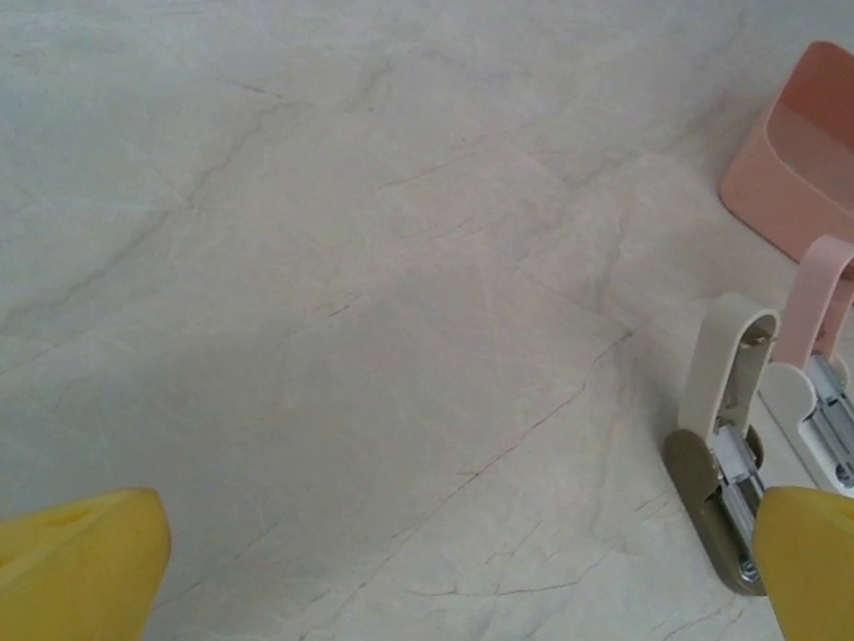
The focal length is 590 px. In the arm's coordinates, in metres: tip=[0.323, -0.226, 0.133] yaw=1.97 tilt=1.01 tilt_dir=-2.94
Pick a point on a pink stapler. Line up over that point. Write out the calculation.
Pink stapler: at (824, 297)
Where the gripper would land: (356, 581)
Error right in the image ≈ 0.165 m
Error up in the image ≈ 0.096 m
Image right, in the arm's axes = (cos(yaw), sin(yaw)) = (cos(1.97), sin(1.97)) = (-0.389, 0.921)
Image up, in the arm's axes = (-sin(yaw), cos(yaw)) = (-0.921, -0.389)
Move = error right × image right + error up × image up = 0.165 × (-0.389, 0.921) + 0.096 × (-0.921, -0.389) = (-0.153, 0.115) m
Target = tip + move = (0.323, -0.226) + (-0.153, 0.115) = (0.170, -0.111) m
Length of the move = √((-0.153)² + 0.115²) = 0.191 m
Lined up to begin with (within 0.02 m)? 0.191 ≥ 0.02, so no
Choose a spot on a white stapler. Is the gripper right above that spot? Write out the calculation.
White stapler: at (727, 387)
Where the gripper would land: (356, 581)
Error right in the image ≈ 0.128 m
Error up in the image ≈ 0.064 m
Image right, in the arm's axes = (cos(yaw), sin(yaw)) = (cos(1.97), sin(1.97)) = (-0.389, 0.921)
Image up, in the arm's axes = (-sin(yaw), cos(yaw)) = (-0.921, -0.389)
Move = error right × image right + error up × image up = 0.128 × (-0.389, 0.921) + 0.064 × (-0.921, -0.389) = (-0.109, 0.093) m
Target = tip + move = (0.323, -0.226) + (-0.109, 0.093) = (0.214, -0.133) m
Length of the move = √((-0.109)² + 0.093²) = 0.143 m
Lined up (within 0.02 m)? 0.143 ≥ 0.02, so no
